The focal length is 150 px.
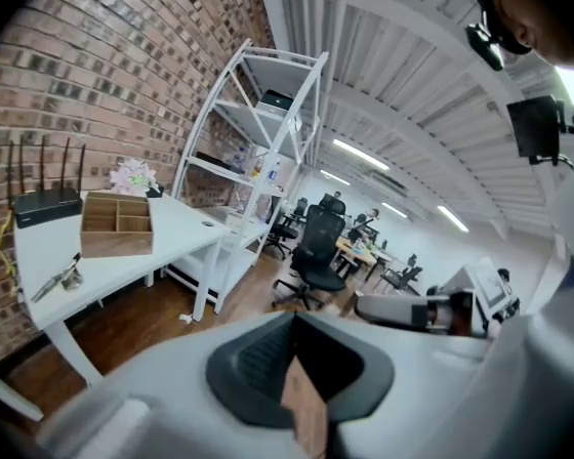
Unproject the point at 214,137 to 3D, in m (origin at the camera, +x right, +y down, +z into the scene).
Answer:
(-0.581, -0.746, 1.086)

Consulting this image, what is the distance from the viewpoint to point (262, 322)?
0.285ft

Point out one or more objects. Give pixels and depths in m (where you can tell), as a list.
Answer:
- brick wall [109,89]
- white table [174,245]: 0.440 m
- router [44,206]
- box [116,224]

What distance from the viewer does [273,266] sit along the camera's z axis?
2145mm

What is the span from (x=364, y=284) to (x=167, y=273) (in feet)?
10.723

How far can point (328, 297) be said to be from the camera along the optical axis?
6.346 ft

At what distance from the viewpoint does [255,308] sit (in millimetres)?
1268

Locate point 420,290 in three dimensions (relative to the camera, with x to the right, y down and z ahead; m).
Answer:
(4.001, 1.789, 3.545)

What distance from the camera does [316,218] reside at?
159.2 cm

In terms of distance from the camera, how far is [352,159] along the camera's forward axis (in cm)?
404.7

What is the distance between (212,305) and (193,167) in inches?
43.12

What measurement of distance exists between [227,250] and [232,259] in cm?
69.1

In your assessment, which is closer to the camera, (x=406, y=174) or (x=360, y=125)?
(x=360, y=125)

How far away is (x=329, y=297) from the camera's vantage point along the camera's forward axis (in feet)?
6.388

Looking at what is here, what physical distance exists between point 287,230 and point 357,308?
7.918 feet

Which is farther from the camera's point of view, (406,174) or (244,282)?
(406,174)

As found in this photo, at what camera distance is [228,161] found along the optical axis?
1.434 metres

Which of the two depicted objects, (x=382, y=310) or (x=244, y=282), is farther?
(x=244, y=282)
